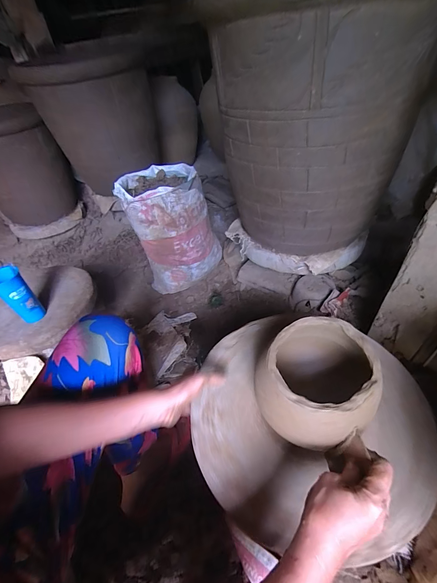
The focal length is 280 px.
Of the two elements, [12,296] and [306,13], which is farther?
[12,296]

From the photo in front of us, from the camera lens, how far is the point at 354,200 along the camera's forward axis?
590mm

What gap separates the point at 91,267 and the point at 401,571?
135.0 centimetres

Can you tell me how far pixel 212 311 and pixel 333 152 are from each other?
0.618 meters

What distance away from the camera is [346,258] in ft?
2.438

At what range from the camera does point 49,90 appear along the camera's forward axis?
80.2 centimetres

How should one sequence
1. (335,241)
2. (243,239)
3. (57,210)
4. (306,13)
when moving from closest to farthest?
1. (306,13)
2. (335,241)
3. (243,239)
4. (57,210)

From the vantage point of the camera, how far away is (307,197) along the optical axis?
1.934ft

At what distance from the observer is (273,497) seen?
13.73 inches

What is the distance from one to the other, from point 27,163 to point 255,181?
1.059 metres

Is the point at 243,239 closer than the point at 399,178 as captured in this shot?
Yes

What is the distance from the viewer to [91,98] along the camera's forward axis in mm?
844

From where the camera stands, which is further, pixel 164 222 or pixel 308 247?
pixel 164 222

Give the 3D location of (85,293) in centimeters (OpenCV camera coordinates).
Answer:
(-40.3, 0.7, 85.3)

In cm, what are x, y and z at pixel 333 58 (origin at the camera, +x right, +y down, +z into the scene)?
(17.4, -35.0, 41.2)

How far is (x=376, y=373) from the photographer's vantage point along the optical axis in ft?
1.035

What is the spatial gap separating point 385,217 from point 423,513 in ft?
2.858

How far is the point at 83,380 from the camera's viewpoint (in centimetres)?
38.8

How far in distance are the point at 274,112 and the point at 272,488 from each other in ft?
1.904

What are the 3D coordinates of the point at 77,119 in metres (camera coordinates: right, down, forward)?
(-0.455, -0.558, 0.911)

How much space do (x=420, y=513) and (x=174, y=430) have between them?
0.501 m

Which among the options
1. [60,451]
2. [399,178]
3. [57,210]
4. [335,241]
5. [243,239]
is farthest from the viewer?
[57,210]

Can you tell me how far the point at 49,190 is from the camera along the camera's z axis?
4.201ft
